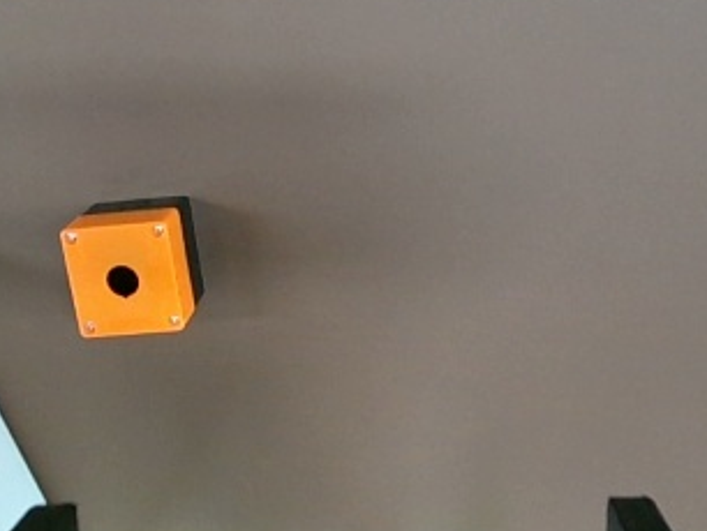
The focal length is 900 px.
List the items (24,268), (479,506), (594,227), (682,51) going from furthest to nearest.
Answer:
(479,506), (24,268), (594,227), (682,51)

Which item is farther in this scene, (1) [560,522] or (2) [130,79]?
(1) [560,522]

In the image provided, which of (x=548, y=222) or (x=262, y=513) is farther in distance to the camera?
(x=262, y=513)

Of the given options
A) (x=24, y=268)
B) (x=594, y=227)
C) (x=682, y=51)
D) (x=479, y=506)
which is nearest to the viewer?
(x=682, y=51)

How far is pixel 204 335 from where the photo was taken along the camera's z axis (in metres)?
0.68

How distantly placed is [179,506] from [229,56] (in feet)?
1.19

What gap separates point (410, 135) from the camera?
0.62 m

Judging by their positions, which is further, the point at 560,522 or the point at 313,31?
the point at 560,522

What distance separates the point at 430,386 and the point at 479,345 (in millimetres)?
50

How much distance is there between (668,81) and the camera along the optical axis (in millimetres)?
590

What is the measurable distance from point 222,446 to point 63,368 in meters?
0.14

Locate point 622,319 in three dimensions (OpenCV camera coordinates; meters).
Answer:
(0.198, 0.039, 0.653)

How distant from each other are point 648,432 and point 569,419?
0.06m

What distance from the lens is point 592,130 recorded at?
23.86 inches

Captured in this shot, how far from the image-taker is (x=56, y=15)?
0.60 metres

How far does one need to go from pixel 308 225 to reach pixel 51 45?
215 mm

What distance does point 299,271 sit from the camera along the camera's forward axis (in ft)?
2.16

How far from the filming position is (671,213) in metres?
0.62

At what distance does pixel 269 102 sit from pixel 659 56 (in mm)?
268

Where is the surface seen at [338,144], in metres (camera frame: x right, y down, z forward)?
(-0.010, -0.085, 0.622)

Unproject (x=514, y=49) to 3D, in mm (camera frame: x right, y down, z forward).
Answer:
(109, -146, 591)

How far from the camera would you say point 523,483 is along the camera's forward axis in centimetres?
70.7

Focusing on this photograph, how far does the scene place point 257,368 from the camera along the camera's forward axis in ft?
2.26
